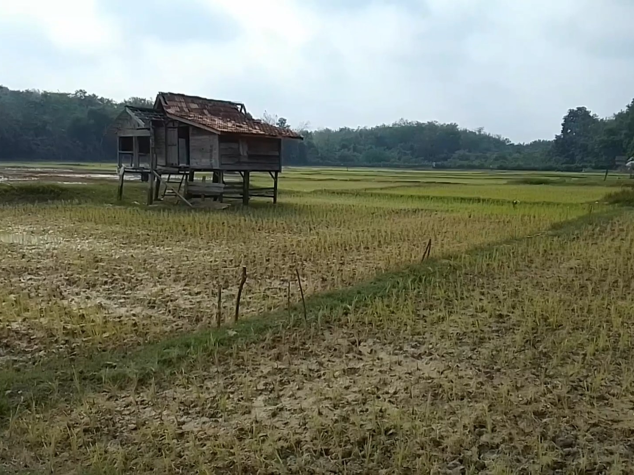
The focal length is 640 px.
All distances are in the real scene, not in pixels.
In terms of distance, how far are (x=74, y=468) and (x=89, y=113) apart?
57214mm

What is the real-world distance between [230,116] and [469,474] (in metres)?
17.9

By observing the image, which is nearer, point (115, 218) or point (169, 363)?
point (169, 363)

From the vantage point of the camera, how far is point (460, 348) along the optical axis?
5789mm

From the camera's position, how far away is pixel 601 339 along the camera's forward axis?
5.91 meters

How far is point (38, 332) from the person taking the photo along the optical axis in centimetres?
612

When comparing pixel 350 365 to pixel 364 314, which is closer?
pixel 350 365

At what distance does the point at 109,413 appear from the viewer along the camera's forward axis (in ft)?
14.2

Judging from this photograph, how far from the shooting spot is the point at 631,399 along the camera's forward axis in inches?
179

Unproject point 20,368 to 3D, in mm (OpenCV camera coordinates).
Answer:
(-2349, 1041, 5195)

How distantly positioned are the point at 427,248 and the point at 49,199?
1420 cm

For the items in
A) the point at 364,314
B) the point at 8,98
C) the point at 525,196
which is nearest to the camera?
the point at 364,314

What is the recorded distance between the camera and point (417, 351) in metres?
5.71

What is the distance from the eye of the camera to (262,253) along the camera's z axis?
35.0ft

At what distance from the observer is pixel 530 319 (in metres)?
6.61

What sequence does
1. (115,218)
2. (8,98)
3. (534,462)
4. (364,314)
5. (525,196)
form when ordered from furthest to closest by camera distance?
1. (8,98)
2. (525,196)
3. (115,218)
4. (364,314)
5. (534,462)

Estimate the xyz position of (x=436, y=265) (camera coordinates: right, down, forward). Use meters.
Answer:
(1.76, 0.42, 9.41)

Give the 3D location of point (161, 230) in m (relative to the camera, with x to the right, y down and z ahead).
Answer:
(-3.19, -0.14, 13.39)

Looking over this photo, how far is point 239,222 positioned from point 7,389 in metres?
10.3

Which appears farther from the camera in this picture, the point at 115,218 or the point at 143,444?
the point at 115,218

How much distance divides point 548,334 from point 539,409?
190 cm

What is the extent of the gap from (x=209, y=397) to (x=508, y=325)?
334 cm

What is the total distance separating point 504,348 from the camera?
5739mm
